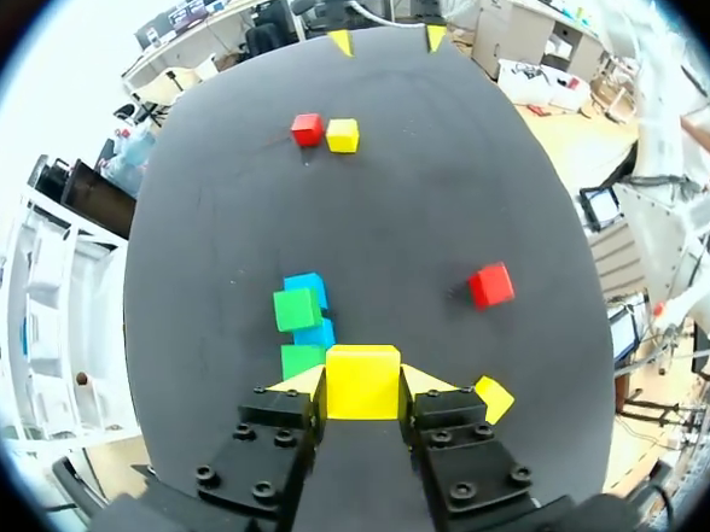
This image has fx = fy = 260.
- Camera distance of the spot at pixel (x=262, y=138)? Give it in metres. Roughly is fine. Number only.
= 0.32
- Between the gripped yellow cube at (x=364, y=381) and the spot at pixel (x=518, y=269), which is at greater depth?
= spot at pixel (x=518, y=269)
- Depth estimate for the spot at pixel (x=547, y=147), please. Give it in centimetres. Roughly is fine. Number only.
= 113
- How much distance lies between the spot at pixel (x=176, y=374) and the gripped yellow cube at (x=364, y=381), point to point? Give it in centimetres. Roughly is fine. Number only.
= 29
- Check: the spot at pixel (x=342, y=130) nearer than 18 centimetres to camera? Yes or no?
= no
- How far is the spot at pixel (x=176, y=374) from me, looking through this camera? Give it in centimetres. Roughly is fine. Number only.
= 24
